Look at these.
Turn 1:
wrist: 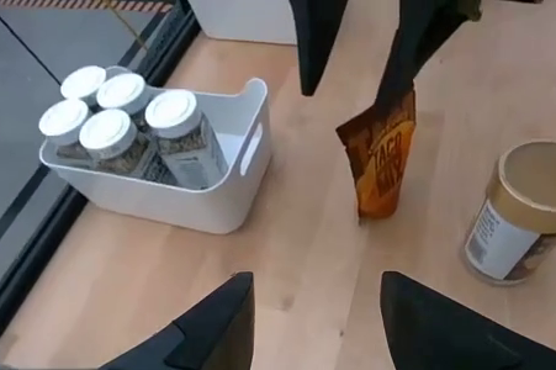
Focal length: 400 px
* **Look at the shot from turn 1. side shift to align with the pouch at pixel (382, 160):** Right 7.1 cm.
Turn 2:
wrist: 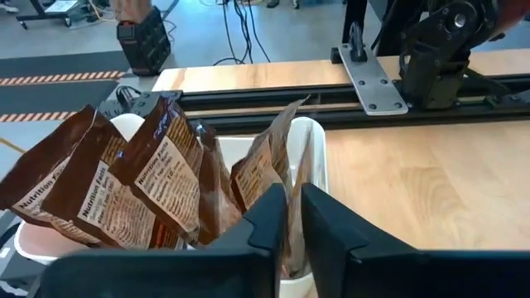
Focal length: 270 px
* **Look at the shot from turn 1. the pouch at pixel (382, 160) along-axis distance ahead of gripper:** 21.4 cm.
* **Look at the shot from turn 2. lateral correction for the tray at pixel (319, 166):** Right 2.6 cm.
